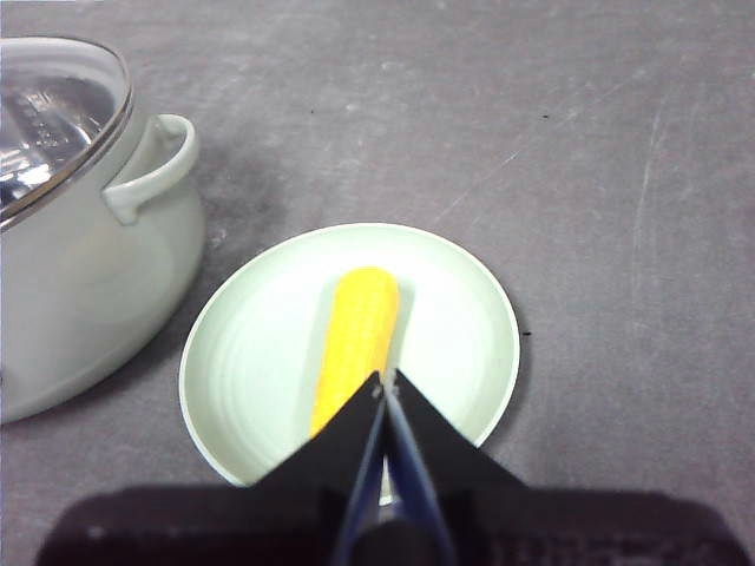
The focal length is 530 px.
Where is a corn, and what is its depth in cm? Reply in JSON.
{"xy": [355, 337], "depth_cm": 30.0}
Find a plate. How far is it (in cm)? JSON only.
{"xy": [471, 307], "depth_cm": 34.4}
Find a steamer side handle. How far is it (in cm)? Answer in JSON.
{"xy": [162, 170], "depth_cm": 28.2}
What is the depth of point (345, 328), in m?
0.305
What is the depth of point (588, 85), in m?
0.512
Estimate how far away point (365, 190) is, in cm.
44.8
